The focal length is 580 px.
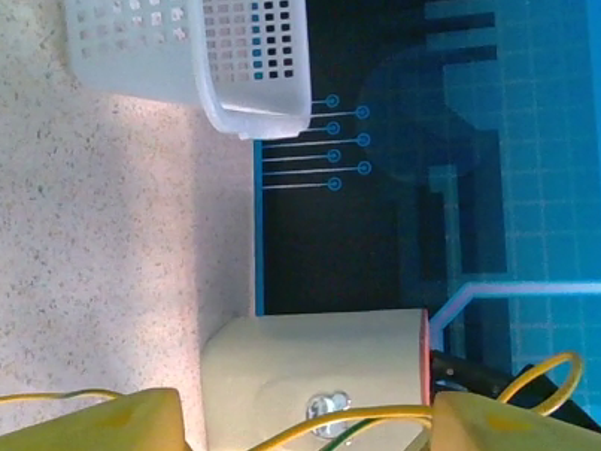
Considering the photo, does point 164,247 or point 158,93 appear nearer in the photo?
point 158,93

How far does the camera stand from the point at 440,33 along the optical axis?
734 millimetres

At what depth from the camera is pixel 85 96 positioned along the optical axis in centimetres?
37.3

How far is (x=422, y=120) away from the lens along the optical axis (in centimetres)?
73.1

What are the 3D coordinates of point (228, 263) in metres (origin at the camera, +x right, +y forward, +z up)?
(-0.075, 0.613, -0.039)

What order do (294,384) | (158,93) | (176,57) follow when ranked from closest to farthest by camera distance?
(176,57)
(158,93)
(294,384)

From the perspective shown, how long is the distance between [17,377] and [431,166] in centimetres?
54.5

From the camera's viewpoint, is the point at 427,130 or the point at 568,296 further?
the point at 427,130

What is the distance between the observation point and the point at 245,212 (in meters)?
0.67

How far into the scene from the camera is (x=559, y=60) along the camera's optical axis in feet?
2.28

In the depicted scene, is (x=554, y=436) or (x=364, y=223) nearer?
(x=554, y=436)

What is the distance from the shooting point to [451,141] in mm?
720

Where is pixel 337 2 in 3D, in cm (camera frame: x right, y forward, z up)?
(5.0, 77.1, 30.0)

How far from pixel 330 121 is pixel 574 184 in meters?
0.31

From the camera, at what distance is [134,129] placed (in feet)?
1.42

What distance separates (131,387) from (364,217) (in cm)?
40.0

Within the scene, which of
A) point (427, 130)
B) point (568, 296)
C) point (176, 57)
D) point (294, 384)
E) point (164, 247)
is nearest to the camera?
point (176, 57)

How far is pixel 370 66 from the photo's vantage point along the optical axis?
75.3 cm

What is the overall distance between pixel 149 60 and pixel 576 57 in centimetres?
57.0

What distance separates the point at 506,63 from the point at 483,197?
0.17 metres

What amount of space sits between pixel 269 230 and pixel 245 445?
0.996 ft

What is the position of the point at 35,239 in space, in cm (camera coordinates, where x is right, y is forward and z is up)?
(-14.8, 32.1, -0.8)

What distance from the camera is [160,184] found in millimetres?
471
